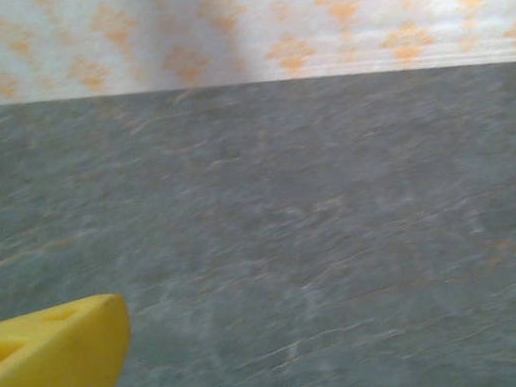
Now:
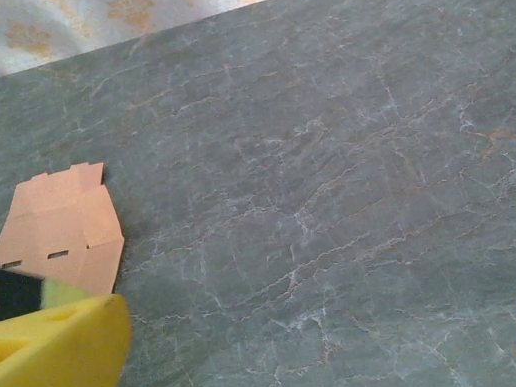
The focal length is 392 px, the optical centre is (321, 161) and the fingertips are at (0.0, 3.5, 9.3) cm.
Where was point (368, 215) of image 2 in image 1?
[373, 301]
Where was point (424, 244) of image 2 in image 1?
[423, 341]
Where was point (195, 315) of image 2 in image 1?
[191, 370]
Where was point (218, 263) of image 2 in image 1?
[222, 321]
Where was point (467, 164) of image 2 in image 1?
[473, 269]
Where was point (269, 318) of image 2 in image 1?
out of view
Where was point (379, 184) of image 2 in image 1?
[387, 273]
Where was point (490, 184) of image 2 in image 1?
[492, 293]
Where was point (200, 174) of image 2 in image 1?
[220, 230]
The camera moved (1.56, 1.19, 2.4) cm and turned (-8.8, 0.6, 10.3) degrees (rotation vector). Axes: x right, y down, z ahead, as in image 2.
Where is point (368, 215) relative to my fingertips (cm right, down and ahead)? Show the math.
Match in image 1: (373, 301)
Lens distortion: small
Without the rotation = (373, 301) rotated by (8.8, -0.6, -10.3) degrees = (385, 226)
Shift in x = 385 - 368 = 17 px
Pixels from centre = 385 - 321 = 64 px
Depth = (focal length * move right - pixels from centre * move ahead) / shift = (392 * 1.56 - 64 * 2.4) / 17 = (611.52 - 153.6) / 17 = 457.92 / 17 = 26.9 cm
Right of the camera = (x - centre x) * depth / focal length = (368 - 321) * 26.9 / 392 = 3.2 cm
Down from the camera = (y - centre y) * depth / focal length = (215 - 161) * 26.9 / 392 = 3.7 cm
From the fingertips = (right, down, depth) - fingertips = (3.2, 3.7, 26.9) - (0.0, 3.5, 9.3) = (3.2, 0.2, 17.6) cm
Between the fingers? no
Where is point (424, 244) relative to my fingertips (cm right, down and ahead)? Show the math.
Match in image 1: (423, 341)
Lens distortion: small
Without the rotation = (423, 341) rotated by (8.8, -0.6, -10.3) degrees = (437, 253)
Shift in x = 437 - 424 = 13 px
Pixels from centre = 437 - 321 = 116 px
Depth = (focal length * move right - pixels from centre * move ahead) / shift = (392 * 1.56 - 116 * 2.4) / 13 = (611.52 - 278.4) / 13 = 333.12 / 13 = 25.6 cm
Right of the camera = (x - centre x) * depth / focal length = (424 - 321) * 25.6 / 392 = 6.7 cm
Down from the camera = (y - centre y) * depth / focal length = (244 - 161) * 25.6 / 392 = 5.4 cm
From the fingertips = (right, down, depth) - fingertips = (6.7, 5.4, 25.6) - (0.0, 3.5, 9.3) = (6.7, 1.9, 16.3) cm
Between the fingers? no
